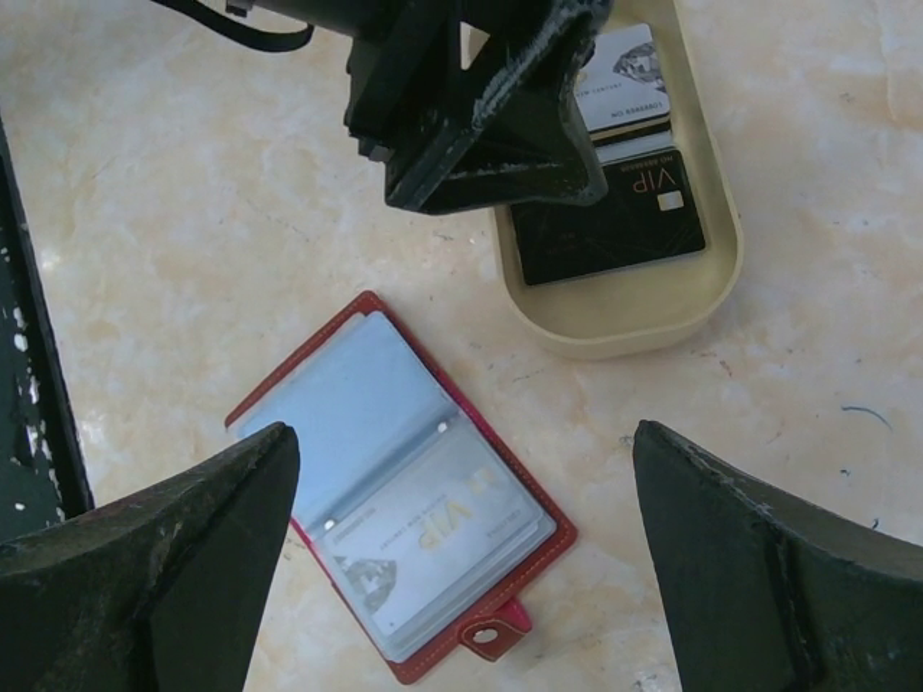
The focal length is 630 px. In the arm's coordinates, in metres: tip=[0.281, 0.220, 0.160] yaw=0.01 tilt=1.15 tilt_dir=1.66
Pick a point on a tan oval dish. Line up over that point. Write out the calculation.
Tan oval dish: pixel (623, 310)
Spot straight below the gripper: (521, 478)
Error right in the image ~ 0.049 m
Error up in the image ~ 0.078 m
Image right, in the arm's axes = (cos(yaw), sin(yaw)) = (cos(0.01), sin(0.01)) = (1.000, 0.010)
Image up, in the arm's axes = (-sin(yaw), cos(yaw)) = (-0.010, 1.000)
Move = error right * image right + error up * image up = 0.049 * (1.000, 0.010) + 0.078 * (-0.010, 1.000) = (0.048, 0.078) m
Target = tip + move = (0.281, 0.220) + (0.048, 0.078) = (0.329, 0.298) m
Distance to move = sqrt(0.048**2 + 0.078**2) = 0.092 m
Lined up to begin with (within 0.02 m)? 0.092 >= 0.02, so no
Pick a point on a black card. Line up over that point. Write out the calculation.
Black card: pixel (641, 227)
Spot straight below the gripper: (521, 478)
Error right in the image ~ 0.058 m
Error up in the image ~ 0.114 m
Image right, in the arm's axes = (cos(yaw), sin(yaw)) = (cos(0.01), sin(0.01)) = (1.000, 0.010)
Image up, in the arm's axes = (-sin(yaw), cos(yaw)) = (-0.010, 1.000)
Move = error right * image right + error up * image up = 0.058 * (1.000, 0.010) + 0.114 * (-0.010, 1.000) = (0.057, 0.115) m
Target = tip + move = (0.281, 0.220) + (0.057, 0.115) = (0.338, 0.335) m
Distance to move = sqrt(0.057**2 + 0.115**2) = 0.128 m
Lined up to begin with (within 0.02 m)? 0.128 >= 0.02, so no
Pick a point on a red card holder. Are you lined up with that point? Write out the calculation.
Red card holder: pixel (492, 626)
Spot straight below the gripper: (521, 478)
Error right in the image ~ -0.011 m
Error up in the image ~ -0.059 m
Image right, in the arm's axes = (cos(yaw), sin(yaw)) = (cos(0.01), sin(0.01)) = (1.000, 0.010)
Image up, in the arm's axes = (-sin(yaw), cos(yaw)) = (-0.010, 1.000)
Move = error right * image right + error up * image up = -0.011 * (1.000, 0.010) + (-0.059) * (-0.010, 1.000) = (-0.010, -0.059) m
Target = tip + move = (0.281, 0.220) + (-0.010, -0.059) = (0.271, 0.161) m
Distance to move = sqrt((-0.010)**2 + (-0.059)**2) = 0.060 m
Lined up (within 0.02 m)? 0.060 >= 0.02, so no
